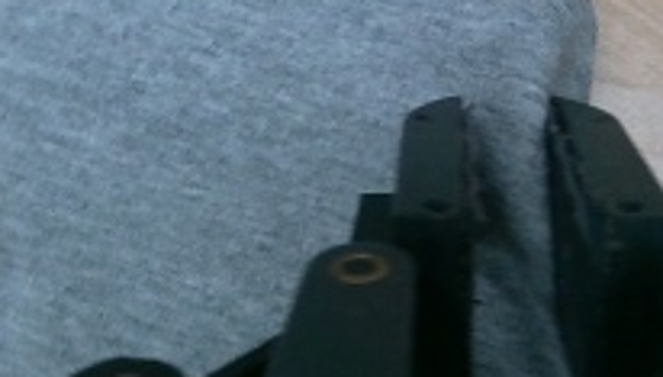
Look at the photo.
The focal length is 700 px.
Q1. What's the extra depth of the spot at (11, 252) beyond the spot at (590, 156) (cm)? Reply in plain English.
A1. The spot at (11, 252) is farther from the camera than the spot at (590, 156) by 2.6cm.

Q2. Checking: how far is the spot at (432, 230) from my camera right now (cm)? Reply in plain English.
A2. The camera sees the spot at (432, 230) at a depth of 7.2cm.

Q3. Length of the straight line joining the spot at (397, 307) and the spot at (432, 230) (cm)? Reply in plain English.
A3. A straight line from the spot at (397, 307) to the spot at (432, 230) would be 1.2cm long.

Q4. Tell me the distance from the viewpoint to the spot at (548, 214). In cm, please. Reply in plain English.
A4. The spot at (548, 214) is at a depth of 8.9cm.

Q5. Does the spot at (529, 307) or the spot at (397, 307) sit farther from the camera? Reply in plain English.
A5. In terms of distance to the camera, between the spot at (529, 307) and the spot at (397, 307) the larger belongs to the spot at (529, 307).

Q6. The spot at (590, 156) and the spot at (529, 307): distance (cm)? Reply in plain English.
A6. Going straight from the spot at (590, 156) to the spot at (529, 307) covers 2.2cm.

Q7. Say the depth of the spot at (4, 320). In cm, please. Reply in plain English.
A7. The camera sees the spot at (4, 320) at a depth of 10.4cm.

